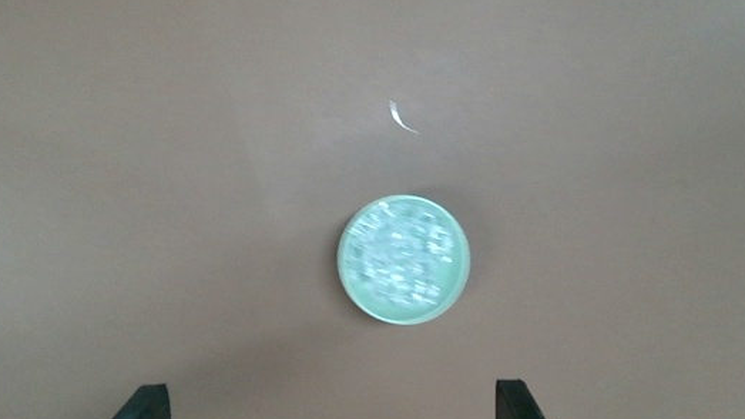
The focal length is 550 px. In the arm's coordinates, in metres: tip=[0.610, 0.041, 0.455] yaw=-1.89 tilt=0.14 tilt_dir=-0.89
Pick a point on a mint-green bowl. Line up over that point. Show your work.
Mint-green bowl: pixel (403, 245)
Going straight down, the gripper lands at: (327, 243)
Offset right in the image ≈ 0.082 m
Offset up in the image ≈ -0.001 m
Image right, in the arm's axes = (cos(yaw), sin(yaw)) = (cos(-1.89), sin(-1.89)) = (-0.314, -0.949)
Image up, in the arm's axes = (-sin(yaw), cos(yaw)) = (0.949, -0.314)
Move = offset right × image right + offset up × image up = 0.082 × (-0.314, -0.949) + (-0.001) × (0.949, -0.314) = (-0.027, -0.078) m
Goal = tip + move = (0.610, 0.041) + (-0.027, -0.078) = (0.583, -0.037) m
Distance to move = √((-0.027)² + (-0.078)²) = 0.083 m
Lined up before moving (within 0.02 m)? 0.083 ≥ 0.02, so no
